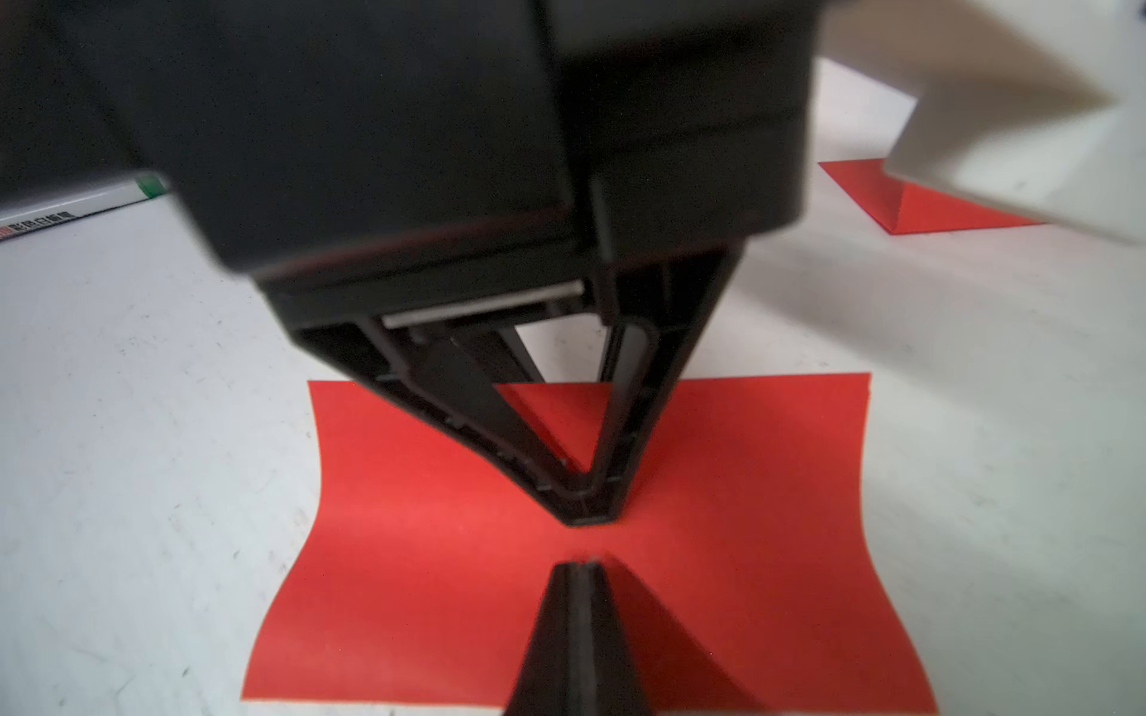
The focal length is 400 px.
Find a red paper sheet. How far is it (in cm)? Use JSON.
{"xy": [758, 615], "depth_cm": 9.6}
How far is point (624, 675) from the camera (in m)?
0.064
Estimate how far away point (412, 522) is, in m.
0.109
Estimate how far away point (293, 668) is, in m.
0.091
